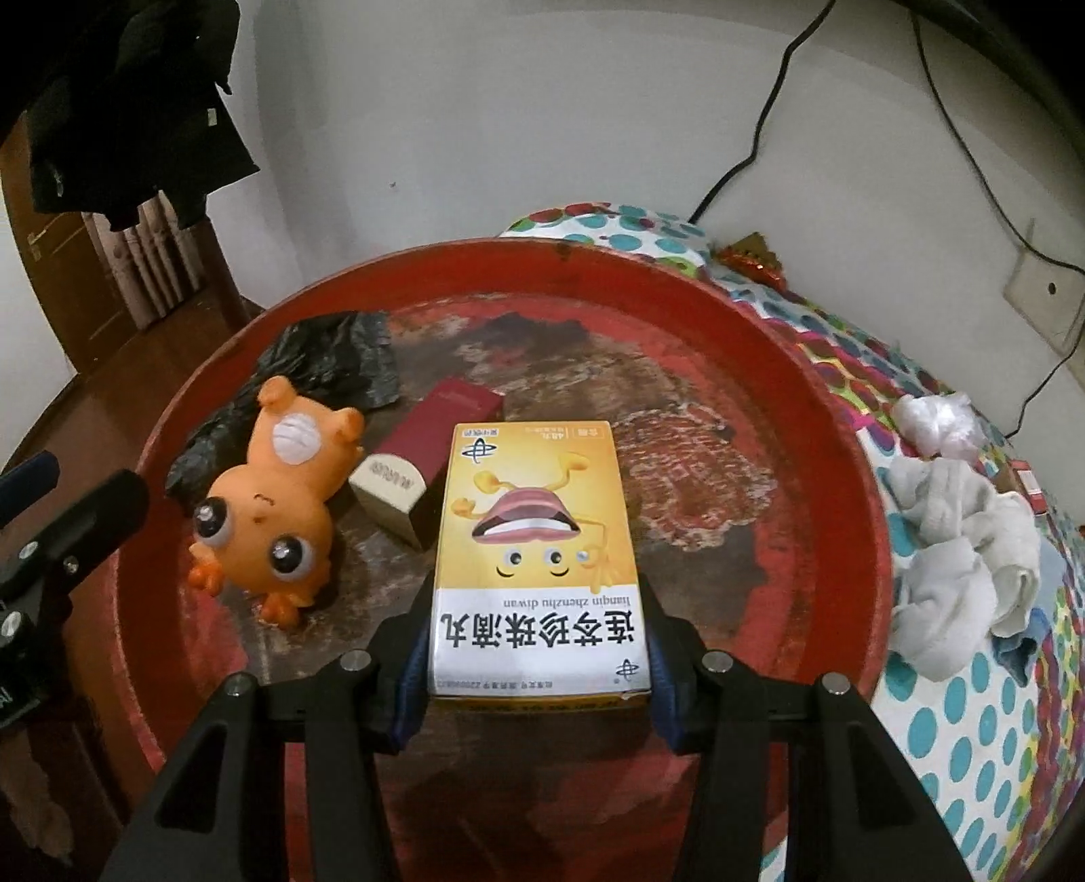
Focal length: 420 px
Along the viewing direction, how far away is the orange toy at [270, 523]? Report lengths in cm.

11.3

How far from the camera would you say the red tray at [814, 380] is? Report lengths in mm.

161

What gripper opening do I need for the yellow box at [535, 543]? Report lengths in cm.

5.0

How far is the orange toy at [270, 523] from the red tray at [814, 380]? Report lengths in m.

0.228

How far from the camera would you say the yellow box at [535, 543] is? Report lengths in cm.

10.6

